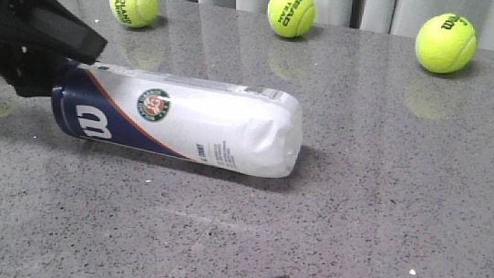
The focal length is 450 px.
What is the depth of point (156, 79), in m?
0.380
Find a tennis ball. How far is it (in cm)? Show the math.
Position in the image: (446, 46)
Opposite edges: (446, 14), (446, 72)
Span in the image = 72 − 14 = 58 px
Physical span ≈ 6.4 cm
Depth = focal length × physical span / span in the image = 450 × 6.4 / 58 = 49.7 cm
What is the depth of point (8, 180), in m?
0.393
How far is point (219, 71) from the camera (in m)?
0.556
